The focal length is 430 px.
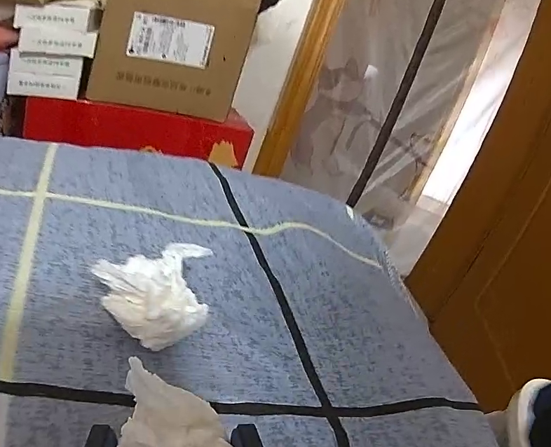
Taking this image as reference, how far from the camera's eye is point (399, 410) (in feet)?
0.731

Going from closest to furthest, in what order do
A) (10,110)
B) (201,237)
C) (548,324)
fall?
(201,237), (10,110), (548,324)

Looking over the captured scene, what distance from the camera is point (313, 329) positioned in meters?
0.257

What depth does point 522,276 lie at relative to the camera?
106.2 cm

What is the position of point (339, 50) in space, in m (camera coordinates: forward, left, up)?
(1.156, -0.200, 0.496)

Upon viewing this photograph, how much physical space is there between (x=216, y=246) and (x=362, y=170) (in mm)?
1147

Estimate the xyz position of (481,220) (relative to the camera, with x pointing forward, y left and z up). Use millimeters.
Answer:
(1325, -688, 45)

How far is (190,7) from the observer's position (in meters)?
0.617

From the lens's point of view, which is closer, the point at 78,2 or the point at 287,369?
the point at 287,369

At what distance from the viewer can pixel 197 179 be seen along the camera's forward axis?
38.5cm

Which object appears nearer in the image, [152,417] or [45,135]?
[152,417]

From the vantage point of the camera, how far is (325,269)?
31.8 centimetres

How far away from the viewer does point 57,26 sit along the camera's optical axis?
54.9cm

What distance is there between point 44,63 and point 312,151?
0.863 metres

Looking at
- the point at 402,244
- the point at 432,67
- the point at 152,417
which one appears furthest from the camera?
the point at 402,244

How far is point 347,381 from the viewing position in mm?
229

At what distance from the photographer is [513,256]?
1.132 metres

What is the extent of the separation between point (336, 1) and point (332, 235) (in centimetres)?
65.2

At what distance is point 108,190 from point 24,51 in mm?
428

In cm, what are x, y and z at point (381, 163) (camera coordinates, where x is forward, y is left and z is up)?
(138.3, -34.7, 20.4)

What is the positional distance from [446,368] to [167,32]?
1.963ft

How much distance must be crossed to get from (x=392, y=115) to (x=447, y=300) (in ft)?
2.034
